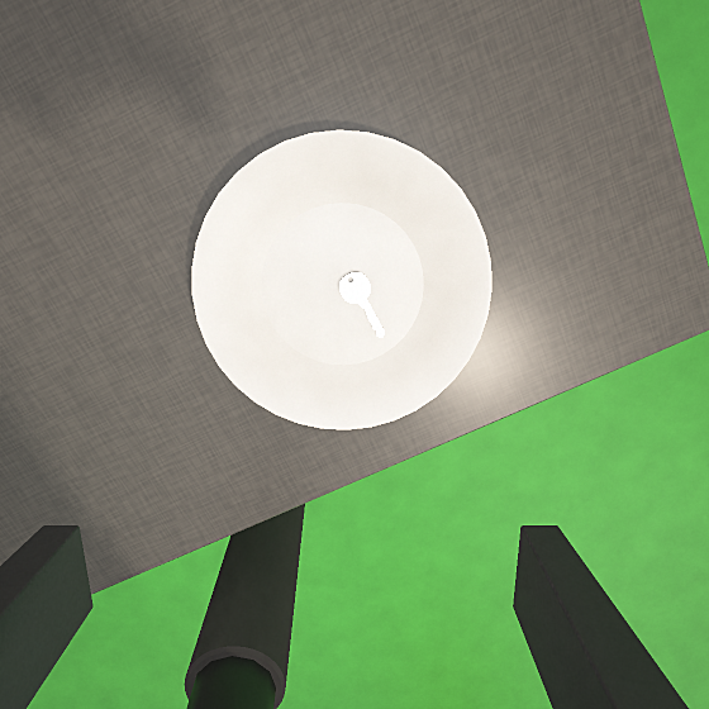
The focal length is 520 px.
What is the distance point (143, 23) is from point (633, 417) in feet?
3.820

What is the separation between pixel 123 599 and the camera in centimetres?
123.5

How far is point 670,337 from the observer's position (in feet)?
1.329

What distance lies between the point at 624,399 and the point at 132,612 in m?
1.246

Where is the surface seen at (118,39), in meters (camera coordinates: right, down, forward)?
(-0.153, -0.204, 0.336)

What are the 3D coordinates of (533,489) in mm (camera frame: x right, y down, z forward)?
(411, 310, 1189)

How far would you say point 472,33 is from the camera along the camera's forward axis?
1.123ft

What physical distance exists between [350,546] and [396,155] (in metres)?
1.050

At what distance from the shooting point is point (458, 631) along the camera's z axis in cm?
129.3

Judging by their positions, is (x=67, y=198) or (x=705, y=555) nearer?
(x=67, y=198)

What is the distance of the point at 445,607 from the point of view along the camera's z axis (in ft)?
4.172

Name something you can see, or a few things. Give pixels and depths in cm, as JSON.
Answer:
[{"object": "key", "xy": [360, 296], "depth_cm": 38.1}, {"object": "plate", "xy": [299, 266], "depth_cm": 37.6}]

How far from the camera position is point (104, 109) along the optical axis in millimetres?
347

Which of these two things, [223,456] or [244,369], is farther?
[223,456]

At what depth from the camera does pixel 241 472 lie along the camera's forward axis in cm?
42.5

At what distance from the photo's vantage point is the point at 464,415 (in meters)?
0.418

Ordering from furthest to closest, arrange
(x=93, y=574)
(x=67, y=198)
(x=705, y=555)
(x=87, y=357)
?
1. (x=705, y=555)
2. (x=93, y=574)
3. (x=87, y=357)
4. (x=67, y=198)

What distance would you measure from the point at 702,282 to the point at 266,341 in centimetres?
33.3
